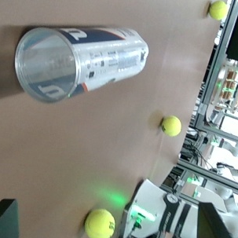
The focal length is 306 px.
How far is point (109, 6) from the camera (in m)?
0.455
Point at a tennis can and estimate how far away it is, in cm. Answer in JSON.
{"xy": [82, 62], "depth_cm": 30.9}
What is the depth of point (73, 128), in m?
0.481
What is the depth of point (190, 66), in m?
1.161
